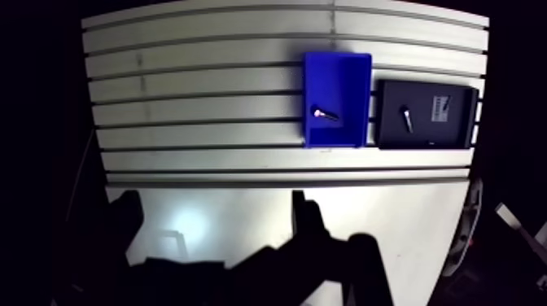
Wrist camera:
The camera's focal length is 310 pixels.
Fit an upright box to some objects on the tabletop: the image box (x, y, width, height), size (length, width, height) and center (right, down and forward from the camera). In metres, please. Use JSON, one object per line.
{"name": "blue plastic tray", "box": [303, 52, 69, 95], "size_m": [0.163, 0.106, 0.075], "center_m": [0.100, -0.086, 0.505]}
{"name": "black plastic tray", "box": [375, 80, 103, 69], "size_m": [0.216, 0.131, 0.027], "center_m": [0.290, -0.068, 0.535]}

